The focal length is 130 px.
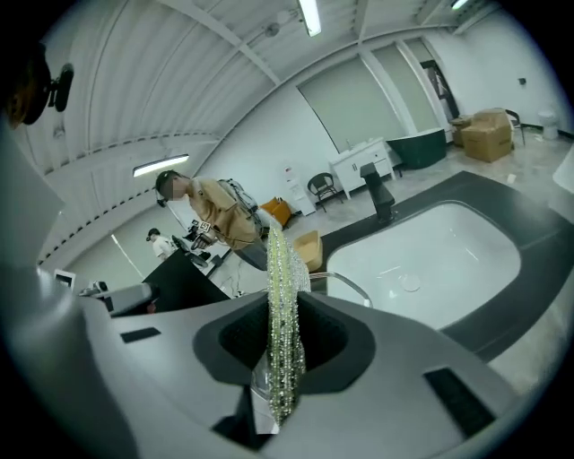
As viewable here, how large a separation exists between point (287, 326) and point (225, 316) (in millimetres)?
36

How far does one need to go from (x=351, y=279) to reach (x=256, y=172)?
332.0 cm

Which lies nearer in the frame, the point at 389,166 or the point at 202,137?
the point at 389,166

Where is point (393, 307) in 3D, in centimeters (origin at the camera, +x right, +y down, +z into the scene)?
(20.1, 15.3, 19.2)

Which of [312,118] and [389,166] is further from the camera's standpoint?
[312,118]

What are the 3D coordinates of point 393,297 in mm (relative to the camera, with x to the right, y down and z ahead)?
(212, 142, 208)

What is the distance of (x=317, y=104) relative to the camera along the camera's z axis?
6.947 feet

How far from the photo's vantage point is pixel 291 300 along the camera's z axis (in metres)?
0.07

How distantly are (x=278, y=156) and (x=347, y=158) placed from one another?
59.21 inches

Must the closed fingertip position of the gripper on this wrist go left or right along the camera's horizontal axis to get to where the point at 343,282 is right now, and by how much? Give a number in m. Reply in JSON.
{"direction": "right", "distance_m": 0.142}

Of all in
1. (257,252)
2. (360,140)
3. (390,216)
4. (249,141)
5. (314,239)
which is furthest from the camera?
(249,141)

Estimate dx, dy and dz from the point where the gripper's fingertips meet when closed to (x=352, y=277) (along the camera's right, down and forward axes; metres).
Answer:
(0.170, 0.075, 0.198)

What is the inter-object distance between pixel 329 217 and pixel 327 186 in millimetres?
725

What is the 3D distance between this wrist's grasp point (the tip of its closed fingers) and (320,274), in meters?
0.28

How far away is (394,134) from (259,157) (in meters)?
3.00

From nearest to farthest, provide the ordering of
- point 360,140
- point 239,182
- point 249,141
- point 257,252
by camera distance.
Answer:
point 257,252, point 360,140, point 249,141, point 239,182

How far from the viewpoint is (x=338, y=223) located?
6.629 ft

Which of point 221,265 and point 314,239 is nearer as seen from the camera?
point 314,239

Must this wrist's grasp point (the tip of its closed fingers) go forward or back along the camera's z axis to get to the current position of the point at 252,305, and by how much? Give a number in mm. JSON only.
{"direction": "back", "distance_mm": 37}

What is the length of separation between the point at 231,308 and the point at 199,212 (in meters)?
1.12

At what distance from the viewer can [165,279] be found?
53.0 cm

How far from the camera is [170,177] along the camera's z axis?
78.5 centimetres

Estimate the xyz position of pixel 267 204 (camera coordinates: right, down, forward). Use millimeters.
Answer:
(-475, -532, 3296)

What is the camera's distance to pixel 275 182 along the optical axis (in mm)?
3164

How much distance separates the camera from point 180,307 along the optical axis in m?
0.53

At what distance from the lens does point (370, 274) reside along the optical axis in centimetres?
28.1

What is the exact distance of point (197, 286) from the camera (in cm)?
66.3
